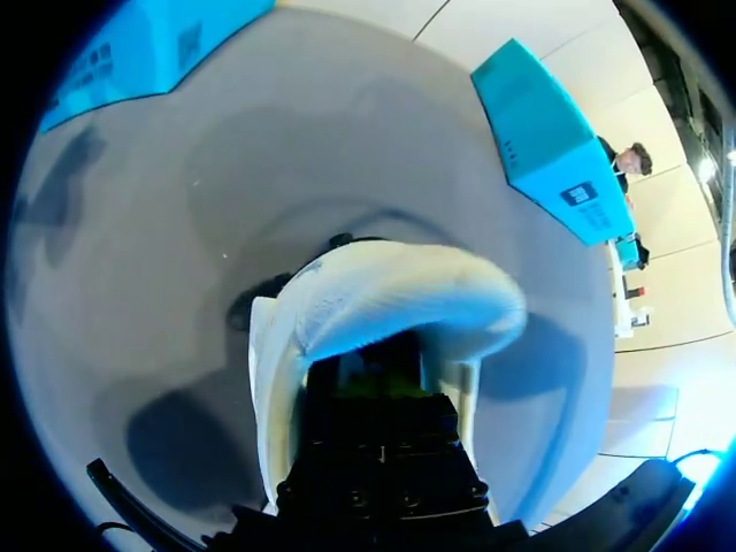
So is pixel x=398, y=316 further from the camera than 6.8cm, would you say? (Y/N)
N

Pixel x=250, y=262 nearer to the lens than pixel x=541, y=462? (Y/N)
Y

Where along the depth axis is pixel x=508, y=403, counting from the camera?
20.6cm

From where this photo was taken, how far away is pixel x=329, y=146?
16.6cm

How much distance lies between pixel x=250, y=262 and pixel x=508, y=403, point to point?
26.3cm

